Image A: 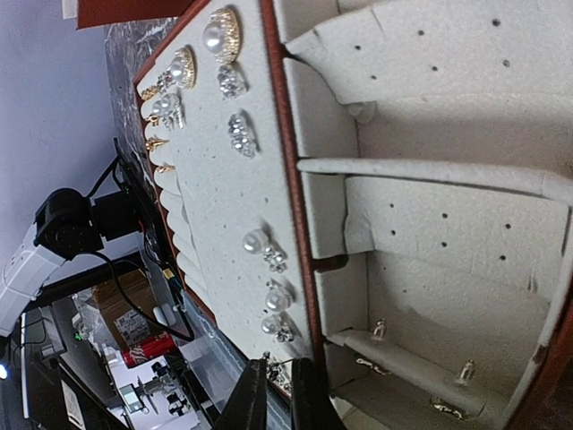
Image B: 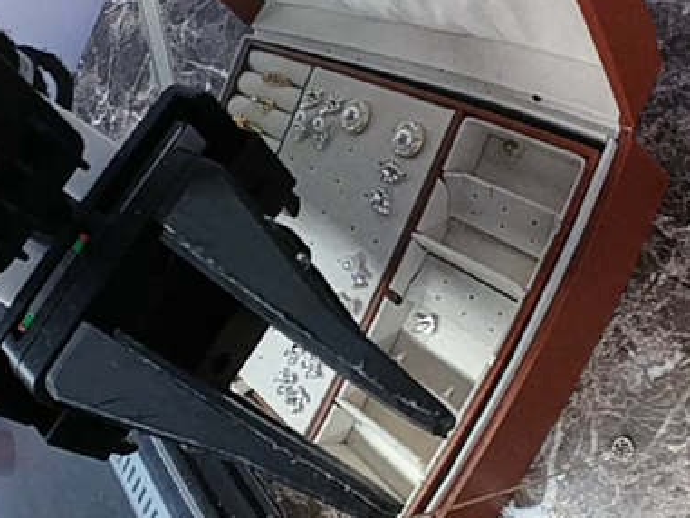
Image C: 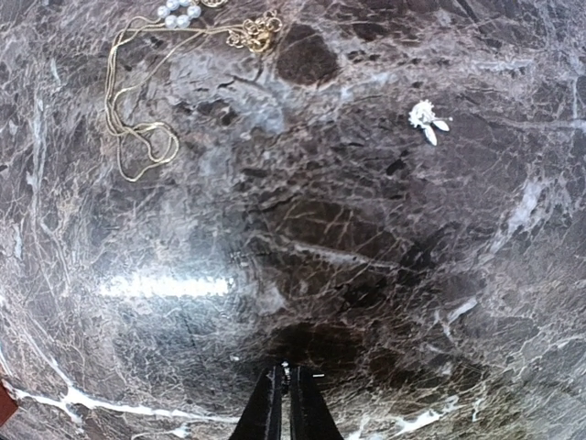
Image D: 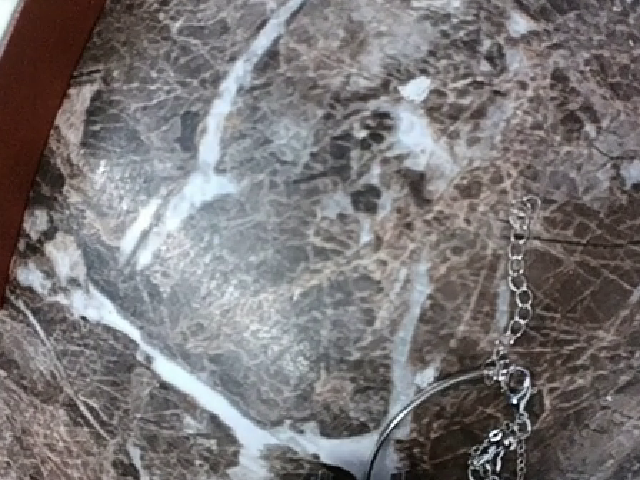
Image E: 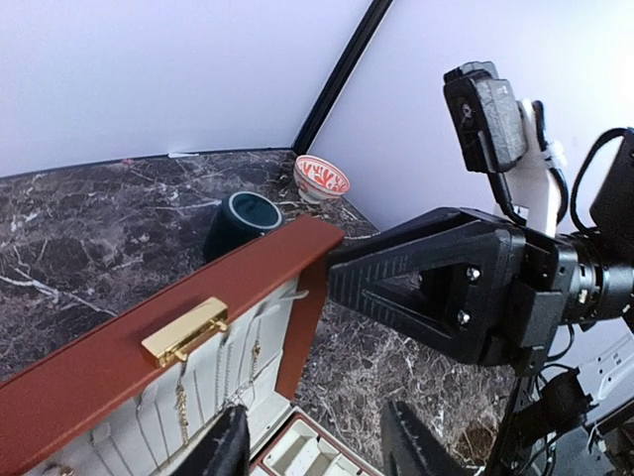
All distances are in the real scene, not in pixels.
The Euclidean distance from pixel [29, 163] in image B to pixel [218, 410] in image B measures 6.2cm.
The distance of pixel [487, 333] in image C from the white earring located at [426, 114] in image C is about 7.6cm.
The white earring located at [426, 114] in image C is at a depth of 7.0cm.
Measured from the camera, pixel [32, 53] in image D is 8.9cm away.
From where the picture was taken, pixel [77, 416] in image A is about 359.9cm away.
